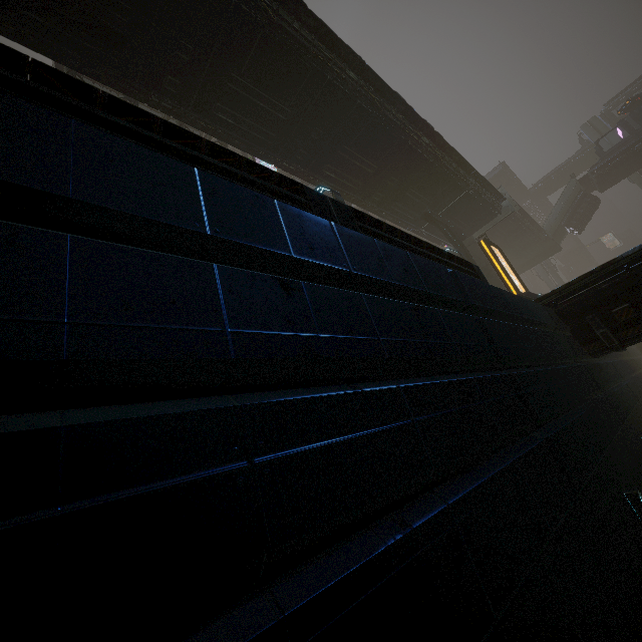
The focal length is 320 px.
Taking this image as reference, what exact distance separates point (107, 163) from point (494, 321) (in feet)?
18.4

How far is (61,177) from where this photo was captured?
5.71 feet

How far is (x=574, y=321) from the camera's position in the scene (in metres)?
9.96

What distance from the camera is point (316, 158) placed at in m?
16.1

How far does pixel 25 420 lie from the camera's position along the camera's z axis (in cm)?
119

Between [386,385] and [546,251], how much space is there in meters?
50.1

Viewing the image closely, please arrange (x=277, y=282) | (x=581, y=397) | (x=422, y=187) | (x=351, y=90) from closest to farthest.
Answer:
(x=277, y=282) < (x=581, y=397) < (x=351, y=90) < (x=422, y=187)

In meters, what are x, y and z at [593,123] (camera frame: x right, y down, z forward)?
(42.47, -30.74, 50.06)

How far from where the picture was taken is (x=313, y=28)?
1200cm

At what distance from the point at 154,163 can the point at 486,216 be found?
28.0 meters

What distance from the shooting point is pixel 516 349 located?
5.45 meters

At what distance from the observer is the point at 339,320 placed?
8.79 feet

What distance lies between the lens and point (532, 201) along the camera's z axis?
58406 mm

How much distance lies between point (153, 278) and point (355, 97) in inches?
616

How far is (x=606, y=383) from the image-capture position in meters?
9.47

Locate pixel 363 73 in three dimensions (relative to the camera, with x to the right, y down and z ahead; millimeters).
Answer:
(1849, -10724, 13922)

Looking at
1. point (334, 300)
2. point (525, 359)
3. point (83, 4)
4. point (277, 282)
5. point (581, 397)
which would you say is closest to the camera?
point (277, 282)

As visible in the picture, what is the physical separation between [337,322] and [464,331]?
2.51 metres

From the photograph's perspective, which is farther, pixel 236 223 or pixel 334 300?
pixel 334 300

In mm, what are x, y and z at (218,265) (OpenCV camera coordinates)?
(-683, -370, 2133)

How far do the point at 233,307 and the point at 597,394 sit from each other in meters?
10.9

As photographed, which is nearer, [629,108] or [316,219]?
[316,219]
